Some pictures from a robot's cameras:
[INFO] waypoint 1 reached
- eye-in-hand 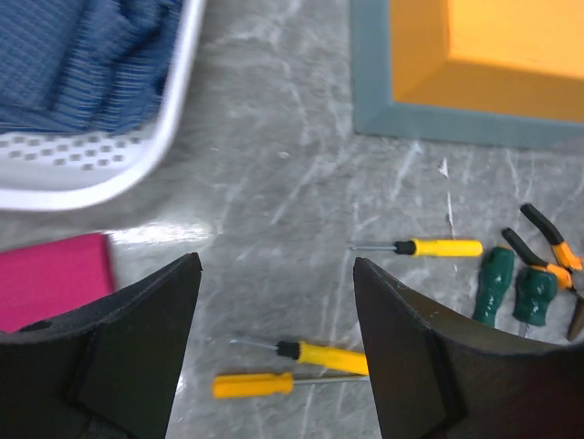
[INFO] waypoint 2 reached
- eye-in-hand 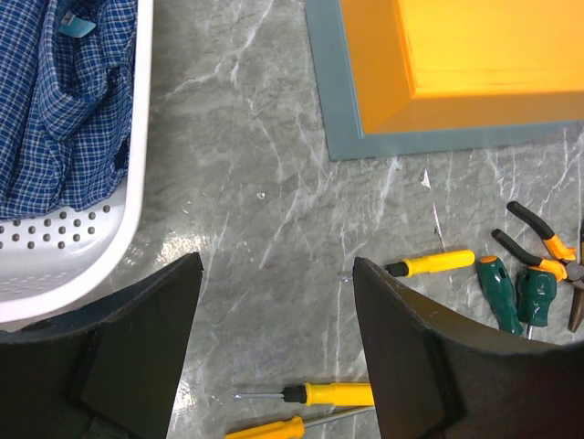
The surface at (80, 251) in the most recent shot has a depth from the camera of 28.4 cm.
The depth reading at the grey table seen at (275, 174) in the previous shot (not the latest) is 33.6 cm.
